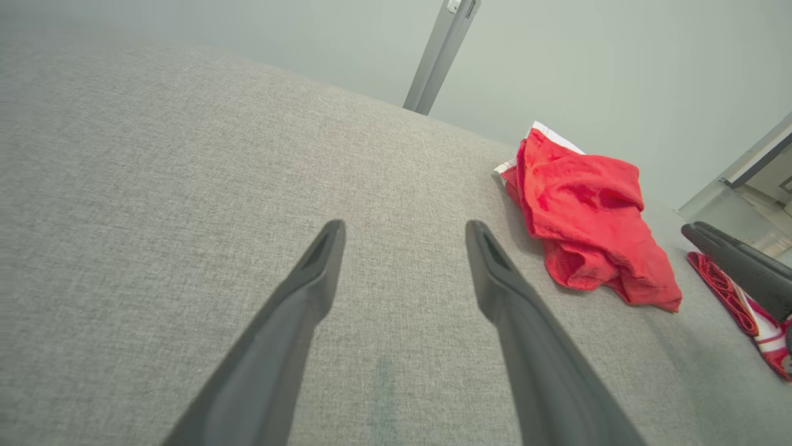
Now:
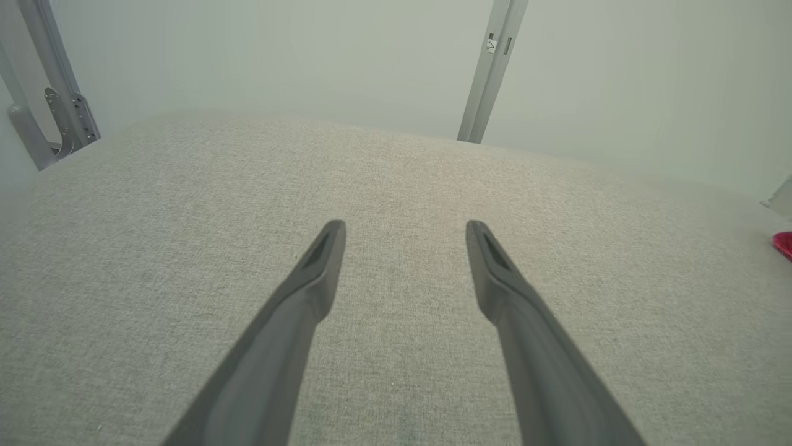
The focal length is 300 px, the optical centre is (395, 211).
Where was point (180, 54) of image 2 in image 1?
out of view
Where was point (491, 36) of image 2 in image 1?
out of view
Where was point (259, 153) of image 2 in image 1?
[115, 80]
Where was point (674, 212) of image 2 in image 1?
hidden
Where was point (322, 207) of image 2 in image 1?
[183, 171]
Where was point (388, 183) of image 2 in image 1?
[293, 146]
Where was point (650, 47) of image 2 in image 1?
[610, 41]
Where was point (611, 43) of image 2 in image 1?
[575, 28]
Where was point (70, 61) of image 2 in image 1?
out of view
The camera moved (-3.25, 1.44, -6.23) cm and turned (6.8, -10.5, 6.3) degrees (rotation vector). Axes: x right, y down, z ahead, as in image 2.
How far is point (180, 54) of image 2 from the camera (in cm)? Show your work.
Same point in image 1: out of view, so can't triangulate
Depth: about 68.1 cm
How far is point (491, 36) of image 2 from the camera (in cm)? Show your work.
Same point in image 1: out of view, so can't triangulate
Depth: about 64.9 cm
